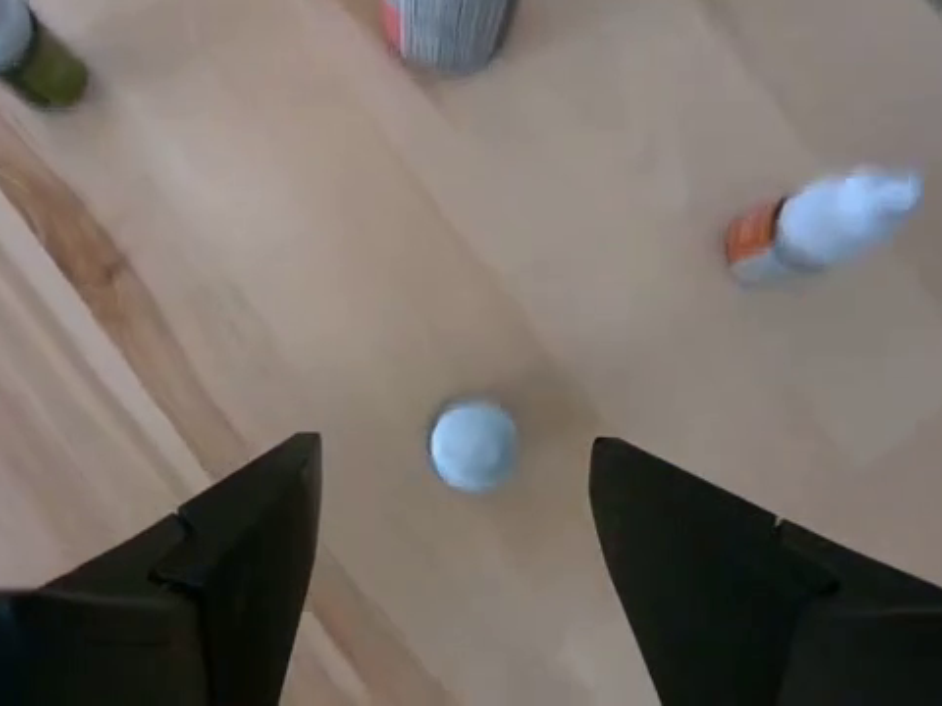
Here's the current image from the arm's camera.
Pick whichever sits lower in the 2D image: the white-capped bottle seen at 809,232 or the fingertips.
The fingertips.

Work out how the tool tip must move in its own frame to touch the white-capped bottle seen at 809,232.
7.3 cm to the right, 3.5 cm up, 3.7 cm forward.

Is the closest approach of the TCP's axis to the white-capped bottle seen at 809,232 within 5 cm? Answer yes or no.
No.

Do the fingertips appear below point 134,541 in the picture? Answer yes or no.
No.

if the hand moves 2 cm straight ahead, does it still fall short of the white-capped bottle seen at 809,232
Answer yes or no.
Yes.

